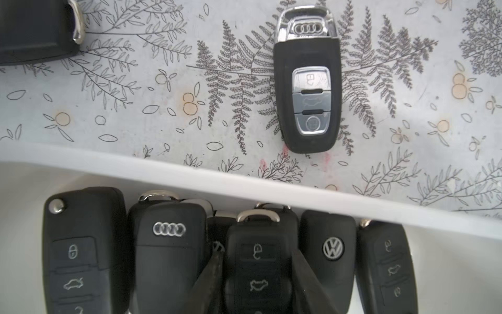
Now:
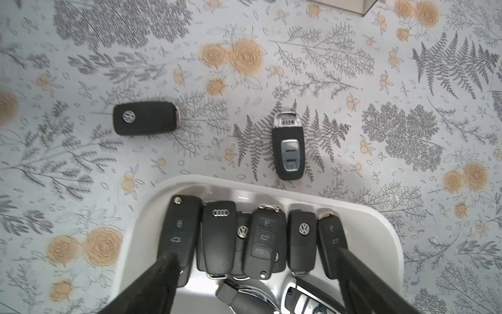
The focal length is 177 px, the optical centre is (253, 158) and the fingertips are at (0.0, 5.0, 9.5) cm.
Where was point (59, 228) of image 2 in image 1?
out of view
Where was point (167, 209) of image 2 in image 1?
[43, 223]
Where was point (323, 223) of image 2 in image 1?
[371, 234]
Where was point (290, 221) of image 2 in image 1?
[306, 228]
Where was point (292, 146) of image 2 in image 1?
[316, 82]
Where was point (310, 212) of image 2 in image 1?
[345, 215]
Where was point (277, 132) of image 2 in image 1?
[284, 51]
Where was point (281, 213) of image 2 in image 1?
[290, 216]
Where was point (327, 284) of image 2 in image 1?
out of view
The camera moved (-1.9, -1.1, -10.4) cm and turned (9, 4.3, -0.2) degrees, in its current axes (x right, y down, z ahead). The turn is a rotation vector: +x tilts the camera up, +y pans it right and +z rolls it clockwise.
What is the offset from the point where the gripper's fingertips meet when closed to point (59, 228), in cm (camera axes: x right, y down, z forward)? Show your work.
In image 1: out of view, so can't triangulate
Depth by eye ≈ 18.9 cm
Right of the camera ≈ -20.9 cm
Down from the camera ≈ 7.1 cm
Offset = (right, down, depth) − fingertips = (-20.9, 7.1, 18.9) − (0.0, 5.0, 9.5) = (-20.9, 2.1, 9.4) cm
Would closing now pinch that exact spot? no
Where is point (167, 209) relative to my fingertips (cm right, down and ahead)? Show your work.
In image 1: (43, 223)
Lens distortion: small
Corrected for the turn = (43, 223) rotated by (-9, -4.3, 0.2) degrees = (-12, 265)
Disparity in x = -12 − 167 = -179 px
Pixels from centre = -12 − 253 = -265 px
Depth = (focal length × move right − pixels from centre × move ahead) / disparity = (177 × (-1.9) − (-265) × (-10.4)) / (-179) = (-336.3 − 2756) / (-179) = -3092.3 / (-179) = 17.3 cm
Right of the camera ≈ -8.5 cm
Down from the camera ≈ 4.7 cm
Offset = (right, down, depth) − fingertips = (-8.5, 4.7, 17.3) − (0.0, 5.0, 9.5) = (-8.5, -0.3, 7.8) cm
Would closing now pinch that exact spot? no
